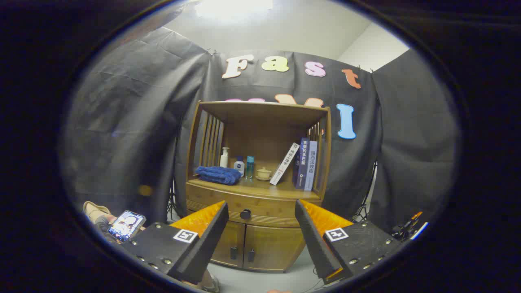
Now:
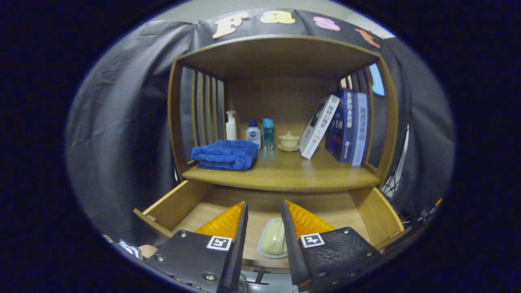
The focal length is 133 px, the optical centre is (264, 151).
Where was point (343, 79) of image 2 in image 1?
[310, 129]
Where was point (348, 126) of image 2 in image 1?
[302, 163]
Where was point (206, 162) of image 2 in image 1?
[206, 176]
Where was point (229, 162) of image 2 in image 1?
[221, 178]
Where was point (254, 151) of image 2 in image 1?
[238, 176]
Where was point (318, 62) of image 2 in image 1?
[289, 119]
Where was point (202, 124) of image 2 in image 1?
[206, 152]
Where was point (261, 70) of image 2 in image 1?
[251, 120]
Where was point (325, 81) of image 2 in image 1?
[297, 130]
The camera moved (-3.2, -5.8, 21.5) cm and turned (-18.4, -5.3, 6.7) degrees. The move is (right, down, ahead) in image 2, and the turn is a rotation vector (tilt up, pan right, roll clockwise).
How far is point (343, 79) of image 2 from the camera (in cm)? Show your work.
Match in image 1: (310, 129)
Lens distortion: too large to triangulate
Depth ≈ 40.9 cm
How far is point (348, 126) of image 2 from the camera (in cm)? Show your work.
Match in image 1: (302, 163)
Lens distortion: too large to triangulate
Depth ≈ 33.7 cm
